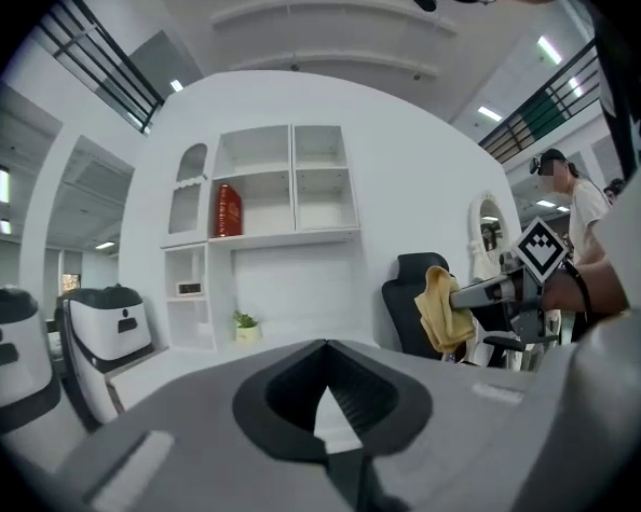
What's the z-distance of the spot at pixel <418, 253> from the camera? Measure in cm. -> approximately 85.7 centimetres
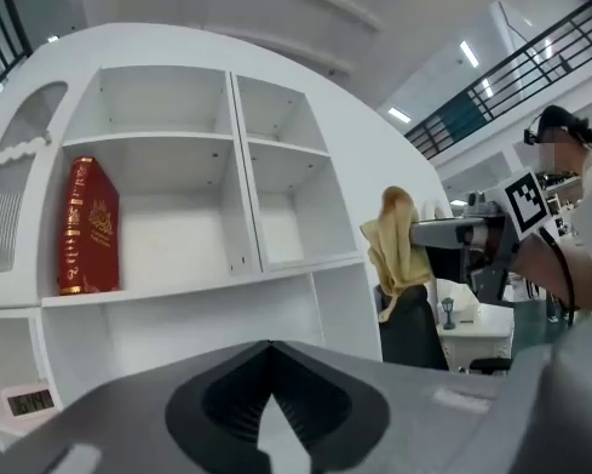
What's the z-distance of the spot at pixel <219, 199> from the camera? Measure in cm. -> approximately 55.6 centimetres
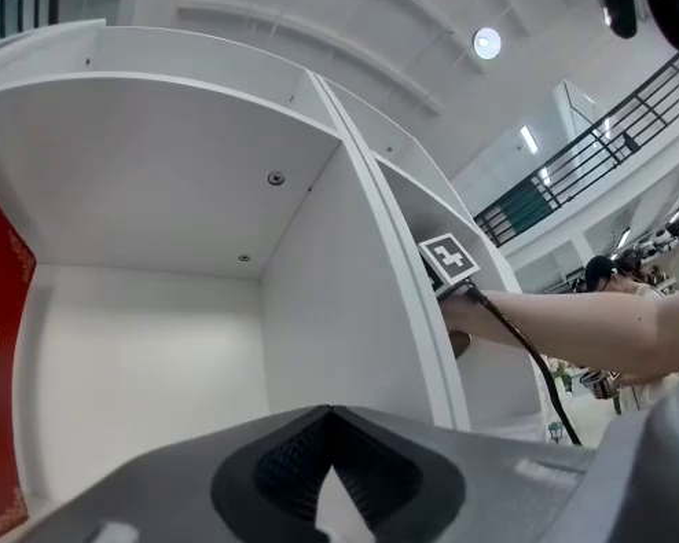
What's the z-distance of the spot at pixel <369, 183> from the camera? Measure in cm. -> approximately 13.8 centimetres
